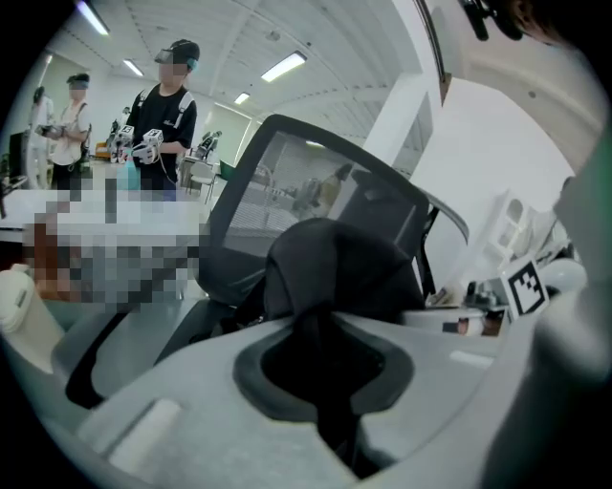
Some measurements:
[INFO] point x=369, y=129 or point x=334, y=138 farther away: point x=369, y=129
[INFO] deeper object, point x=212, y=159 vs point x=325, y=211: point x=212, y=159
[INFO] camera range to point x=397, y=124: 894mm
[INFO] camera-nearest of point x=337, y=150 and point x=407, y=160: point x=337, y=150
